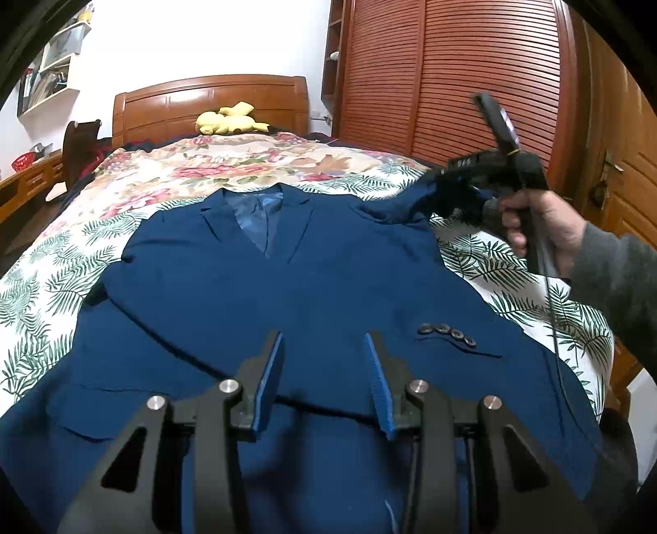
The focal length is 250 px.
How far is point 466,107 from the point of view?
0.716m

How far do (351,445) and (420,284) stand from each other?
195 mm

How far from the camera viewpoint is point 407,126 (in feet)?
3.327

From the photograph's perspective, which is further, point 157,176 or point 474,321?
point 157,176

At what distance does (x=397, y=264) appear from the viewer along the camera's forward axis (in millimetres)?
297

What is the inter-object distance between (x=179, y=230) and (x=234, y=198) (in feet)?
0.521

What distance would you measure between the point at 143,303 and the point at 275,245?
0.195 metres

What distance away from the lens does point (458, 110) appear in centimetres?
75.1

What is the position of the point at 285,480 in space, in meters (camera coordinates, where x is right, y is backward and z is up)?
(-0.021, -0.098, -0.109)

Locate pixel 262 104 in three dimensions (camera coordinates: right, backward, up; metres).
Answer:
(-0.460, -1.487, 1.217)

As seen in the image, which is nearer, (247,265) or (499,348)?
(499,348)

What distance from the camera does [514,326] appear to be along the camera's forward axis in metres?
0.211

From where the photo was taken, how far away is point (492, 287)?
0.985 feet

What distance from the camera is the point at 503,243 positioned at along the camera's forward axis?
0.403 m

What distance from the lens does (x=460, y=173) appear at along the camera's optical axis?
0.877 feet

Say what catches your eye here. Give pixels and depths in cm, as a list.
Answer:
- bed (123, 197): 55.9 cm
- blue jacket (312, 295): 25.0 cm

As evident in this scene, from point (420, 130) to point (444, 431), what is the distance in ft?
3.982

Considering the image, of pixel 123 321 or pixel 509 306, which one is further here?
pixel 509 306
